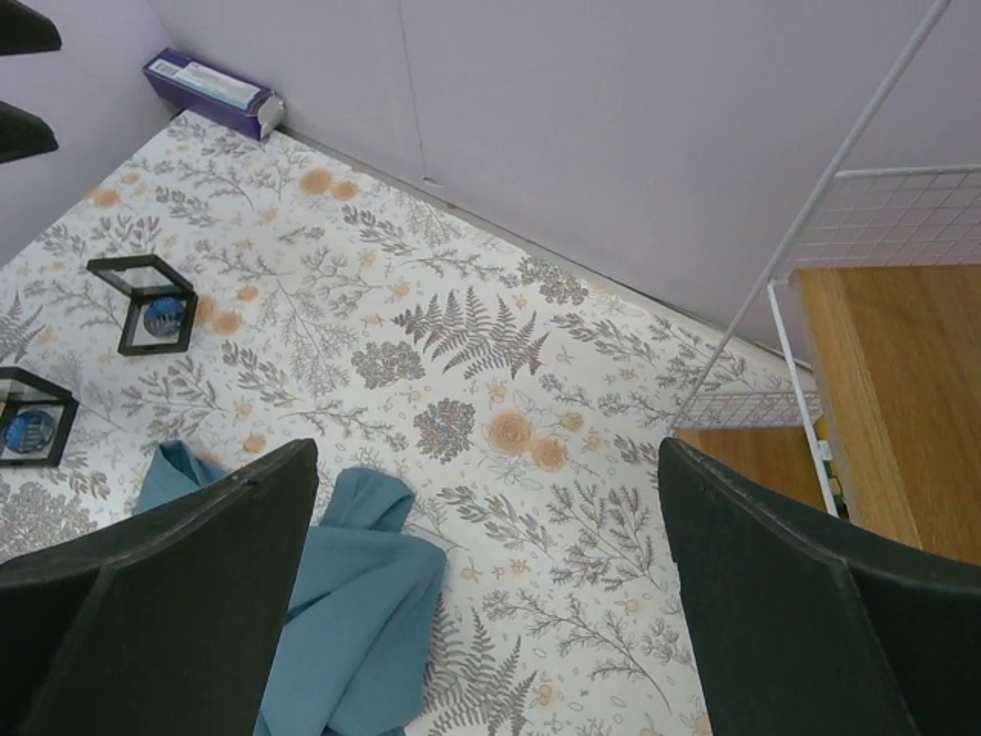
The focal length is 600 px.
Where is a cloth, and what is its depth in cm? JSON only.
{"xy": [345, 675], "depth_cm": 41.2}
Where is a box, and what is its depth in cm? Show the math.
Location: (219, 95)
Endpoints: (204, 115), (223, 70)
Size in the image = sqrt((223 - 204)**2 + (115 - 70)**2) = 49 px
True size ~ 6.0 cm
Distance = focal length * true size / size in the image = 600 * 6.0 / 49 = 73.5 cm
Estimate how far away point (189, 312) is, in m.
0.624
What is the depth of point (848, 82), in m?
0.336
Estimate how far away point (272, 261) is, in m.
0.653
